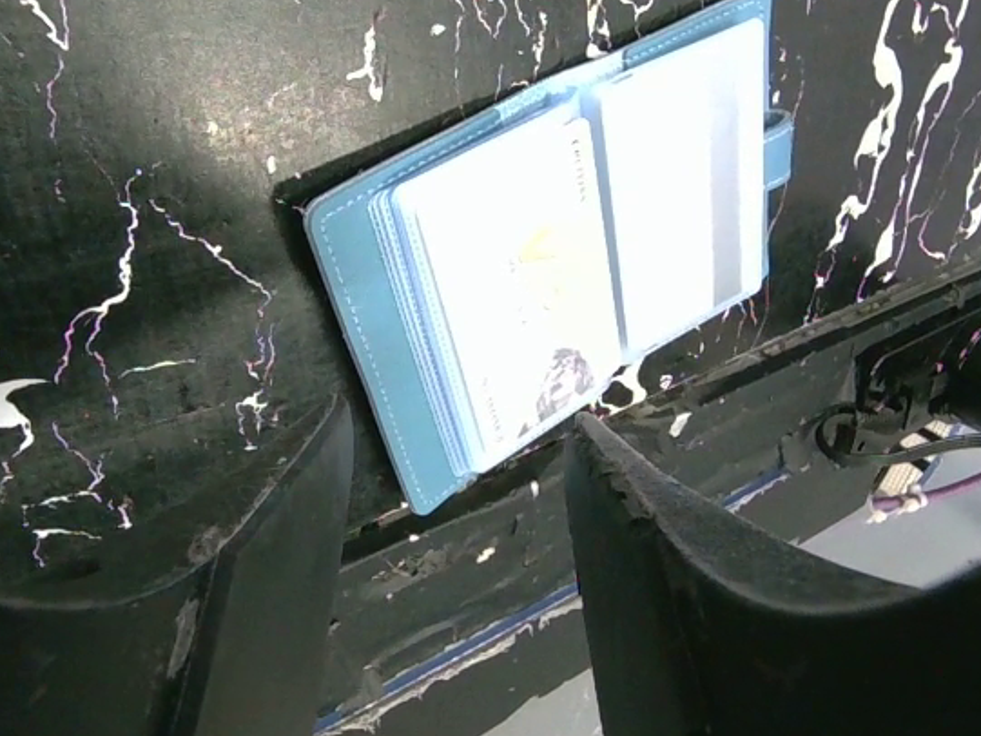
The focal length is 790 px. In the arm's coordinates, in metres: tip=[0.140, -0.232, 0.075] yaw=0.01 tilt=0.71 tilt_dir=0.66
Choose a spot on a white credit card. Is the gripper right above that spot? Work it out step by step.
White credit card: pixel (503, 207)
Spot straight below the gripper: (329, 318)
Error right in the picture ~ 0.046 m
Error up in the picture ~ 0.022 m
Picture right, in the arm's axes = (cos(yaw), sin(yaw)) = (cos(0.01), sin(0.01)) = (1.000, 0.010)
Picture up, in the arm's axes = (-sin(yaw), cos(yaw)) = (-0.010, 1.000)
Move = error right * picture right + error up * picture up = 0.046 * (1.000, 0.010) + 0.022 * (-0.010, 1.000) = (0.046, 0.022) m
Goal = tip + move = (0.140, -0.232) + (0.046, 0.022) = (0.186, -0.210) m
Length of the move = sqrt(0.046**2 + 0.022**2) = 0.051 m
Lined up (within 0.02 m)? 0.051 >= 0.02, so no
